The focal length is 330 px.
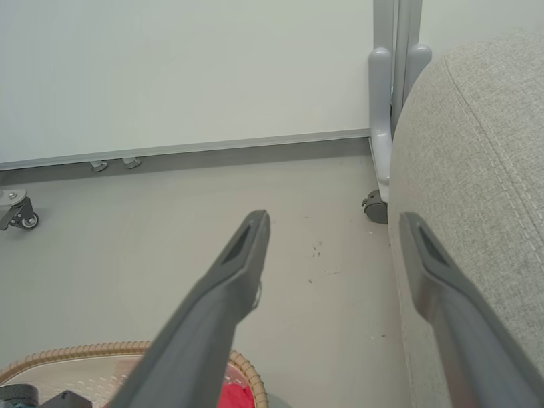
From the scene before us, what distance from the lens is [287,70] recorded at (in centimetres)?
58.7

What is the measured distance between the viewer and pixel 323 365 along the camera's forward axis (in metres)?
0.42

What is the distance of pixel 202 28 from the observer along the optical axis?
0.56 meters

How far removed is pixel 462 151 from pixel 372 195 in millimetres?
366

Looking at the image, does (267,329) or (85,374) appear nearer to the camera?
(85,374)

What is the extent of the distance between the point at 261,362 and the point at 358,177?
38.7cm

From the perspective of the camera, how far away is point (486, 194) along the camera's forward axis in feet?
0.55

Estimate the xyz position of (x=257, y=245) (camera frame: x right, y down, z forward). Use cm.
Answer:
(-0.4, 1.2, 9.7)

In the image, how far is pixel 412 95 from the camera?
313 millimetres

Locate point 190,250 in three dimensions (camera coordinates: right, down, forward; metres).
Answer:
(-0.143, 0.084, 0.619)

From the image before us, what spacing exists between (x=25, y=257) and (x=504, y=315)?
0.82 metres

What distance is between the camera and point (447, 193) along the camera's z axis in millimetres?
201

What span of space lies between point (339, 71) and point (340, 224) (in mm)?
277

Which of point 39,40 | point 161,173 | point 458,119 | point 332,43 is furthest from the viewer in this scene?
point 161,173

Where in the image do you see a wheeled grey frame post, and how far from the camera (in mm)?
(386, 121), 603 mm

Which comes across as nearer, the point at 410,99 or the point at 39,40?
the point at 410,99

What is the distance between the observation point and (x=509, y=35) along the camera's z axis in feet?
0.81

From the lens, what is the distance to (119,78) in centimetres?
64.2
